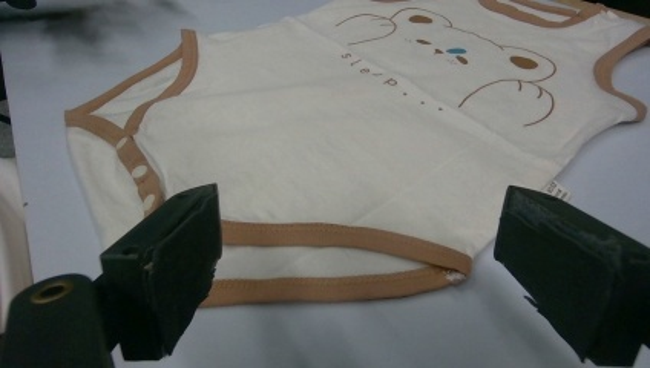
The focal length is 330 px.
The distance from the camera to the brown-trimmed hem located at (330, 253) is 15.2 centimetres.
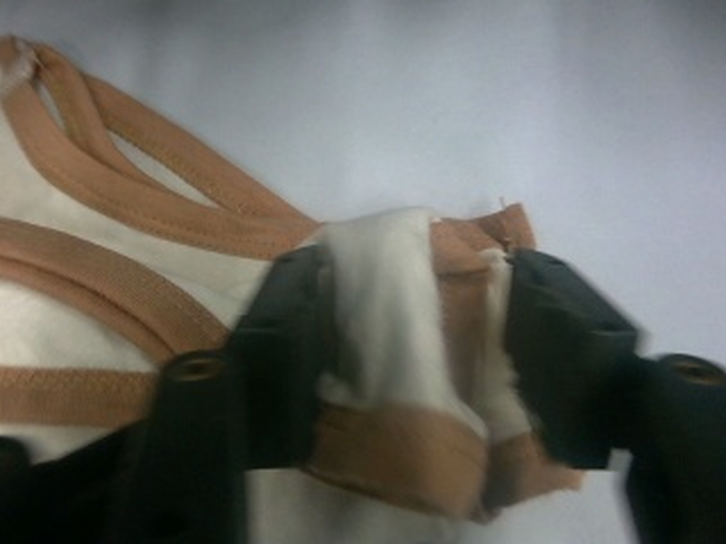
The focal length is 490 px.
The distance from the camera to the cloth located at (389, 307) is 10.3 centimetres.
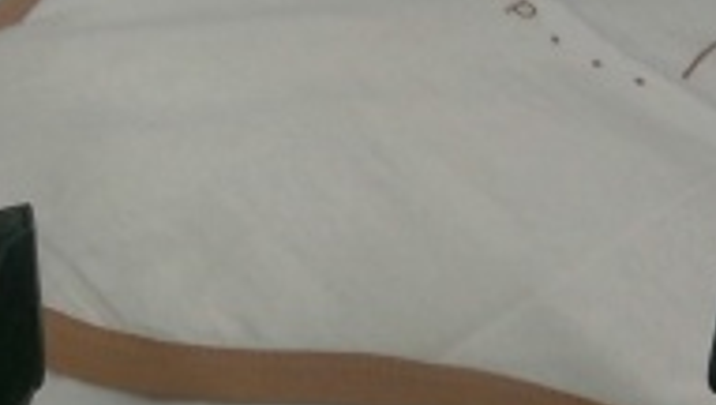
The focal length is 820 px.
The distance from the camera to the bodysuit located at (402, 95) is 23.1 centimetres.
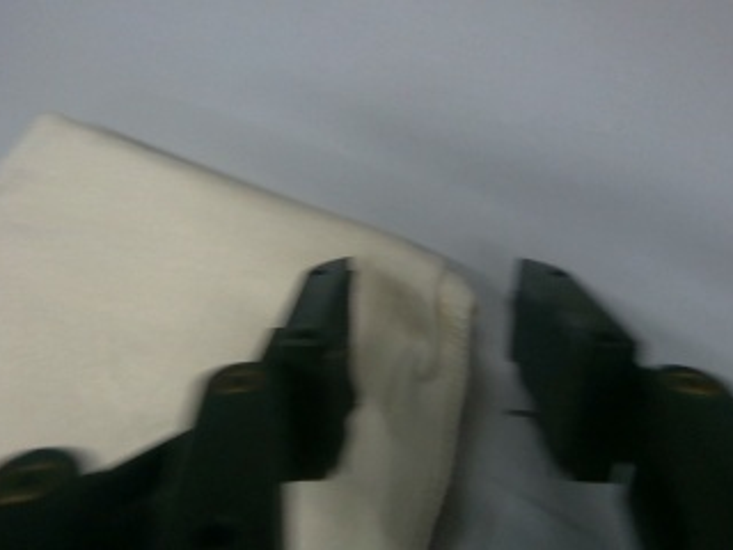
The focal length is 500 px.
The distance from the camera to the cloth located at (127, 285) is 13.9 centimetres.
